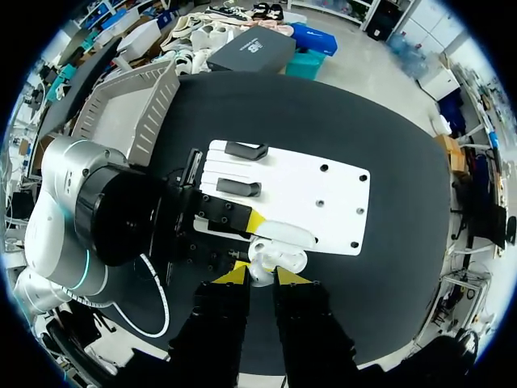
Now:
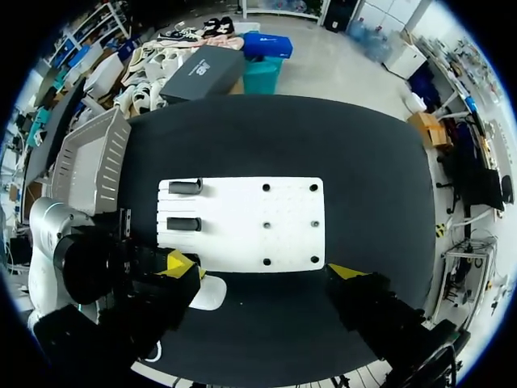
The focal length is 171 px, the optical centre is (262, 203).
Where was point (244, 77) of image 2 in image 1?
[287, 64]
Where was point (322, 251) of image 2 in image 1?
[361, 239]
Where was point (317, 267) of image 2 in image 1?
[354, 252]
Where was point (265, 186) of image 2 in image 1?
[323, 166]
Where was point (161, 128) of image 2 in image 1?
[217, 90]
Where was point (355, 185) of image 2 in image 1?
[394, 185]
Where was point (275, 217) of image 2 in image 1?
[328, 198]
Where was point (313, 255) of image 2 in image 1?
[353, 241]
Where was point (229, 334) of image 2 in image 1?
[254, 313]
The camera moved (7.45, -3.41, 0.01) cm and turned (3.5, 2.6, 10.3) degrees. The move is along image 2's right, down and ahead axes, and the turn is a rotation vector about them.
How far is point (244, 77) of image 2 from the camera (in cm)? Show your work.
Match in image 1: (287, 64)
Lens distortion: too large to triangulate
Estimated depth ≈ 86.3 cm
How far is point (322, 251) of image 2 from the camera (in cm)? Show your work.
Match in image 1: (361, 239)
Lens distortion: too large to triangulate
Estimated depth ≈ 27.0 cm
